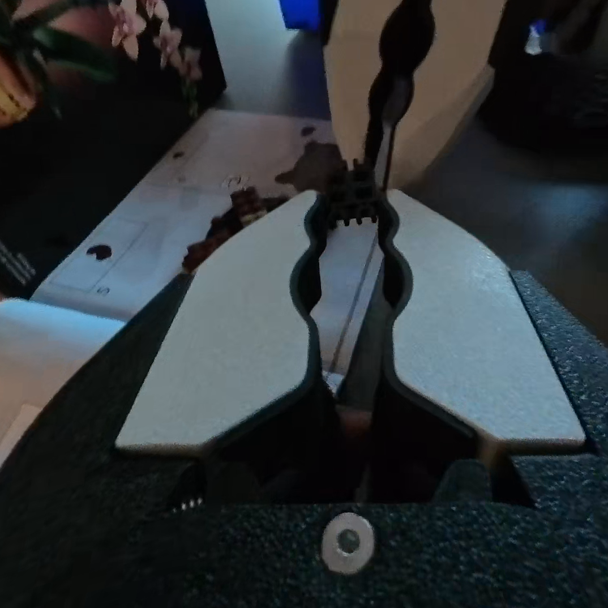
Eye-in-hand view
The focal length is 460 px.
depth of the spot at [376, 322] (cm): 22.4
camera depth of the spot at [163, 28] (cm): 28.7
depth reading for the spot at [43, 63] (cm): 22.4
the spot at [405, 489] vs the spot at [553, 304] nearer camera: spot at [553, 304]
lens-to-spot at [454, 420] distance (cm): 6.8
